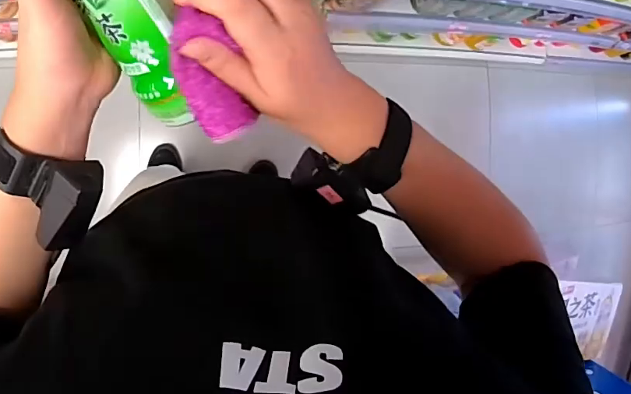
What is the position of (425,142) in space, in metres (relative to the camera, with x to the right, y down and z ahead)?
(0.088, -0.039, 0.369)

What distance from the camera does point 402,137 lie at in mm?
349

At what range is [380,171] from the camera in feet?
1.141

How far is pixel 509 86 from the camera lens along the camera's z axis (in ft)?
4.897

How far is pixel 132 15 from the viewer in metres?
0.245

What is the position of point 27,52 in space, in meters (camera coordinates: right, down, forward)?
(-0.164, -0.083, 0.231)

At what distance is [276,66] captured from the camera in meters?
0.277

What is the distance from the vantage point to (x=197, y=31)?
0.821ft

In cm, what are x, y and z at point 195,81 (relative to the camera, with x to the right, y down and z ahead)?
(-7.0, -6.9, 27.3)

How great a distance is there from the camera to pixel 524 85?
1.480m

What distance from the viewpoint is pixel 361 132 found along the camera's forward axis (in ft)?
1.111

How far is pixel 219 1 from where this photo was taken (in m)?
0.241
